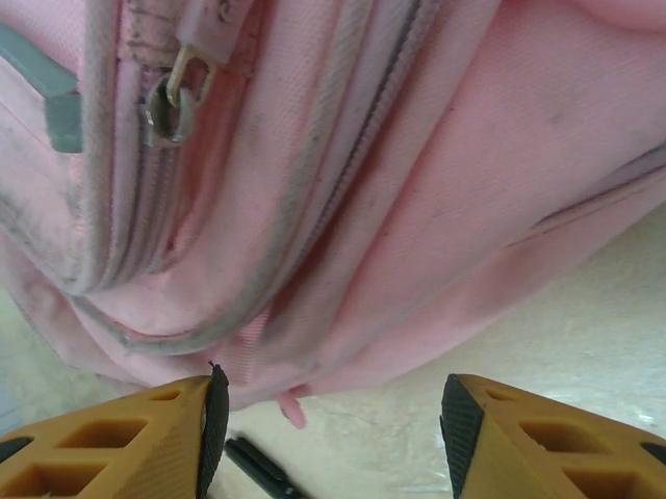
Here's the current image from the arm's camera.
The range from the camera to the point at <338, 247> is nine centimetres.
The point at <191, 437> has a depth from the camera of eight centimetres.
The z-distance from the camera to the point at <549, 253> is ten centimetres.
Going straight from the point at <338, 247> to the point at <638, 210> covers seven centimetres.
